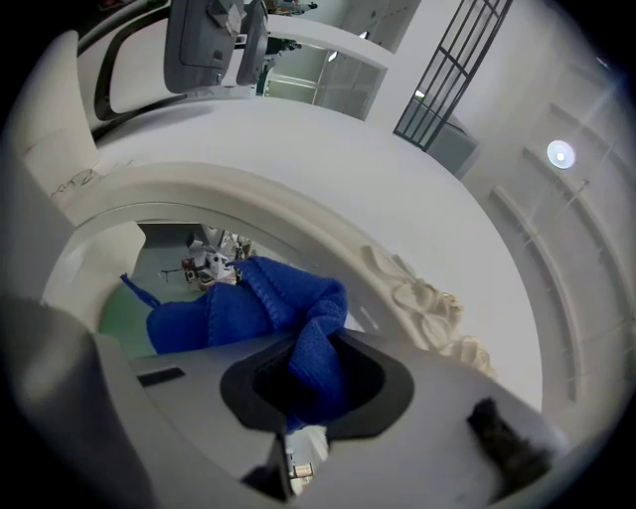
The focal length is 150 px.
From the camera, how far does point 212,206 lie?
14.1 centimetres

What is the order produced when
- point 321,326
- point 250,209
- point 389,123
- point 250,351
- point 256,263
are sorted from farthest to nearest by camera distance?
1. point 389,123
2. point 250,209
3. point 256,263
4. point 321,326
5. point 250,351

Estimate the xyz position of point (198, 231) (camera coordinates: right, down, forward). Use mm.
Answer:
(-658, -122, 681)

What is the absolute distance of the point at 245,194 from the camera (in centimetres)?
13.2

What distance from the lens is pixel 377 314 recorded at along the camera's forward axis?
0.391ft

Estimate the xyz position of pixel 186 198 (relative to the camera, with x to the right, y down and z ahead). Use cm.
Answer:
(-15.2, -6.3, 13.3)

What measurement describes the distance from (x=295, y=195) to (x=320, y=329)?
0.413 feet

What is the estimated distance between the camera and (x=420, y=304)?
0.355ft

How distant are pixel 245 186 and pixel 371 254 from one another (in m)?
0.138

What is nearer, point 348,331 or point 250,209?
point 348,331

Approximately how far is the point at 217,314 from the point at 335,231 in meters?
0.115

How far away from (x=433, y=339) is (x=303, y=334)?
104 millimetres

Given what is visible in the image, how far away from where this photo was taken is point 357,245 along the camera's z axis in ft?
0.433

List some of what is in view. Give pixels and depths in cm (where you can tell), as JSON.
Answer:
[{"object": "mirror glass", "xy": [130, 269]}, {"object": "cloth", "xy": [249, 303], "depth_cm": 10.1}]

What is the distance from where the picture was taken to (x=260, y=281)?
0.351ft

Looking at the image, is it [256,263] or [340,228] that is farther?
[340,228]

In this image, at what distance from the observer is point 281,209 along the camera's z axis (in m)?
0.133

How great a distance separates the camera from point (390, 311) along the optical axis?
0.111 meters
